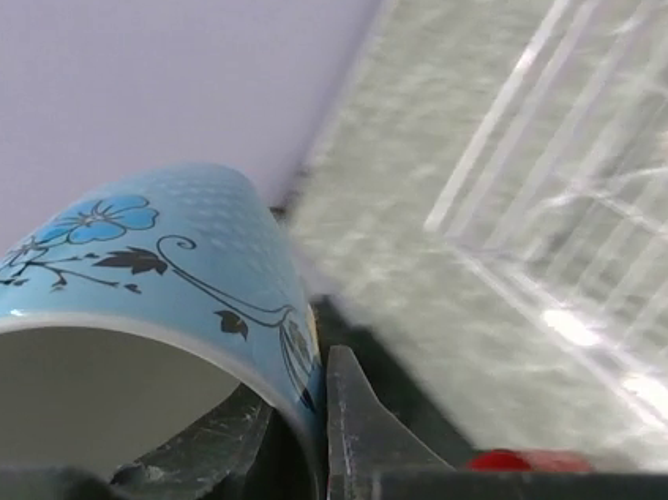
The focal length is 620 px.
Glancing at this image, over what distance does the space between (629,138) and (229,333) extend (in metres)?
0.486

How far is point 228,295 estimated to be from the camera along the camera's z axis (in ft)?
0.372

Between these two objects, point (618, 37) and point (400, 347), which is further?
point (400, 347)

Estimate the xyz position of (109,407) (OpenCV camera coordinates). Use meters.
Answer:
(-0.056, 0.040, 0.153)

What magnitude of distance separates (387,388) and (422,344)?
66 millimetres

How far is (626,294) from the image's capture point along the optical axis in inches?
19.04

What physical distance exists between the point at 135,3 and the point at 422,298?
1.450 ft

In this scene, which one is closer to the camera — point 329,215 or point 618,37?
point 618,37

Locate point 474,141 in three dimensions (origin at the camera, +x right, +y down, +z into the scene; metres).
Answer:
(0.141, -0.109, 0.629)

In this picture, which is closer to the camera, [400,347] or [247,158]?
[400,347]

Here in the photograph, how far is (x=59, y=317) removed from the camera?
94 millimetres

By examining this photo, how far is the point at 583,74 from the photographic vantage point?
548 mm

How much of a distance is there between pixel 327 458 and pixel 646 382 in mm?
453

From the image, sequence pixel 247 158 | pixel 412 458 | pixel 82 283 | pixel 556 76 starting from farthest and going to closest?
1. pixel 247 158
2. pixel 556 76
3. pixel 82 283
4. pixel 412 458

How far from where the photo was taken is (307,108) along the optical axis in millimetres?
847

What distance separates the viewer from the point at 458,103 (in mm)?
654

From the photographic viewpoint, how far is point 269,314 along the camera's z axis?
118 millimetres

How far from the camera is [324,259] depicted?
0.782 metres

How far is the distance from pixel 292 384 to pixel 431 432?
530mm

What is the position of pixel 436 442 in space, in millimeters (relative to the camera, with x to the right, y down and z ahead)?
(100, 189, 598)

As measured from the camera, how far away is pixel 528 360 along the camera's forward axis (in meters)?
0.539

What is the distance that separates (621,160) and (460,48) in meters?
0.235

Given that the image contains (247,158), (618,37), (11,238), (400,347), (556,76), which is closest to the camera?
(618,37)
